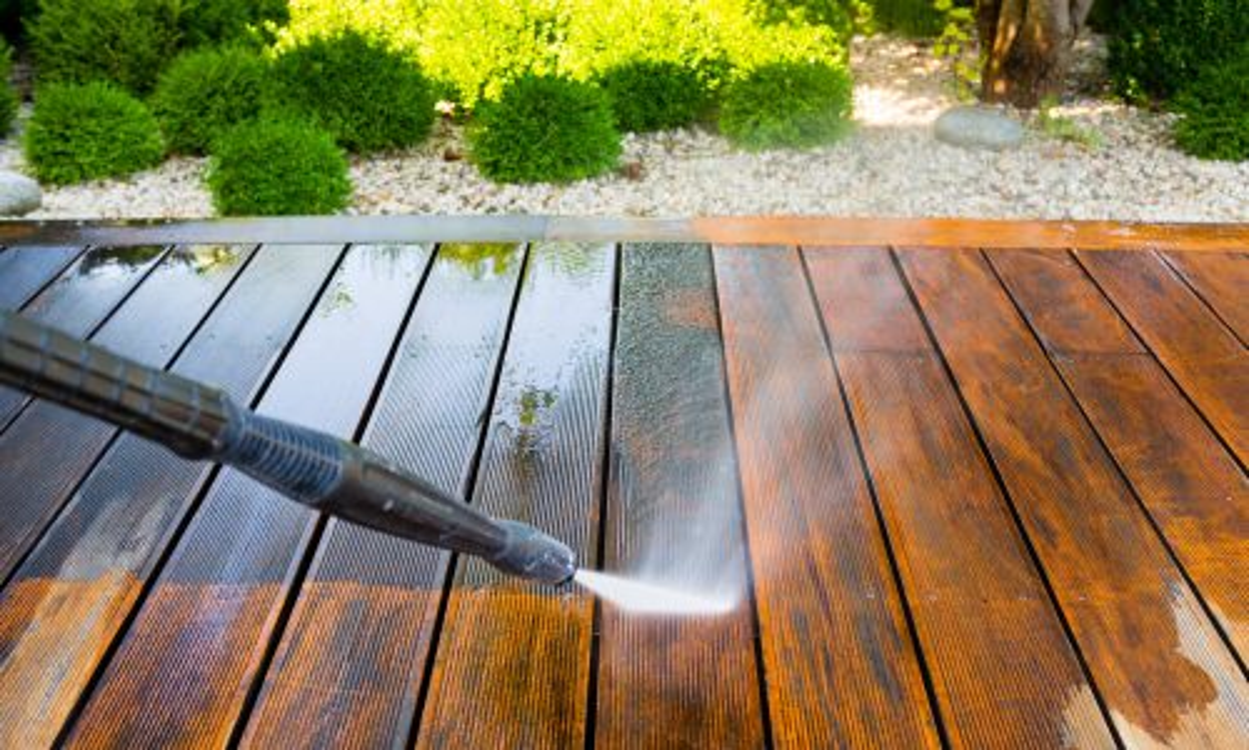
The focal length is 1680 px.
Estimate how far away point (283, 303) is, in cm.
236.0
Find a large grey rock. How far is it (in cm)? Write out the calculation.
Pixel: (977, 128)
Endpoints: (935, 126), (1022, 133)
Apparent size = sqrt((1022 - 935)^2 + (133 - 126)^2) = 87 px
True size ≈ 19.1 cm
Distance from the camera = focal length * true size / apparent size = 1680 * 19.1 / 87 = 368.8 cm
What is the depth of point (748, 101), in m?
3.639
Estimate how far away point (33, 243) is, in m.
2.490
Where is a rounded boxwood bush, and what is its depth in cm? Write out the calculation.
Pixel: (355, 91)
Endpoints: (276, 61), (433, 121)
Apparent size = sqrt((433 - 276)^2 + (121 - 61)^2) = 168 px
True size ≈ 35.8 cm
Distance from the camera = focal length * true size / apparent size = 1680 * 35.8 / 168 = 358.0 cm
